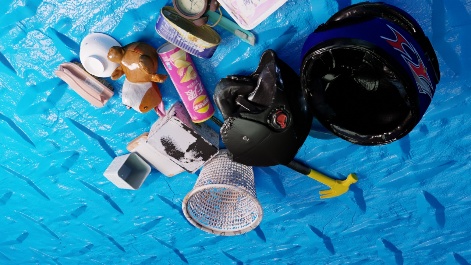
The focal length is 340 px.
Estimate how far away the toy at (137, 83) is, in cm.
84.8
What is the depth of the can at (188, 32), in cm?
77.0
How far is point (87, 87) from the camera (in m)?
0.86
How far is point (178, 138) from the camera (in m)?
0.95
